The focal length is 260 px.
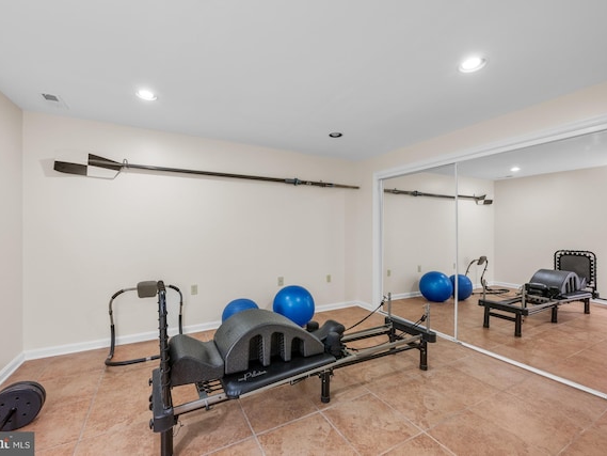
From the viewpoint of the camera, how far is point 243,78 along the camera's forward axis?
2.20 meters

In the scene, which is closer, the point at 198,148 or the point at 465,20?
the point at 465,20

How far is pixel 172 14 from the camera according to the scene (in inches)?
60.4

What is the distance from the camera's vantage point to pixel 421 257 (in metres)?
4.16

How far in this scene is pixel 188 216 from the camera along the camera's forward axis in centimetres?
351

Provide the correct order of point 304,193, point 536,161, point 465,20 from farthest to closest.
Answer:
1. point 304,193
2. point 536,161
3. point 465,20

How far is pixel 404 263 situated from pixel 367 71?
3.15 meters

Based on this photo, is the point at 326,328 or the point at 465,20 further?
the point at 326,328

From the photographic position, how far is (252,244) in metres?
3.93

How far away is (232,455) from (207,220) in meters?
2.66

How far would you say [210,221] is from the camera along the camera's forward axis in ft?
12.0

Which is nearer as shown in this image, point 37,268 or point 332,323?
point 332,323

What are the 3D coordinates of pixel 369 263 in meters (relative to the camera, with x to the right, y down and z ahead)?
(1.14, 0.61, 4.58)

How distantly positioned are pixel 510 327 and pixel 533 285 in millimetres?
771

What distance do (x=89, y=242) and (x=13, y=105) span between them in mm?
1495

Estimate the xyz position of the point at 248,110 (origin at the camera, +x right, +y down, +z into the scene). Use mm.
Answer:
(-585, -1237, 2783)

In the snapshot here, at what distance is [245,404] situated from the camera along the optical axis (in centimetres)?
209

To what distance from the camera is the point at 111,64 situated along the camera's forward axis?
200cm

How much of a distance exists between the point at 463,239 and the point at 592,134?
155 centimetres

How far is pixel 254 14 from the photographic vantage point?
1.54 meters

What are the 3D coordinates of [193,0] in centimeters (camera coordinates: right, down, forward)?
(-60, -124, 144)

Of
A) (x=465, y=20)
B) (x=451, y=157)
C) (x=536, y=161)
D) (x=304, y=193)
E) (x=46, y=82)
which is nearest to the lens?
(x=465, y=20)

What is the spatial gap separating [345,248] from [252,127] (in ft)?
8.59
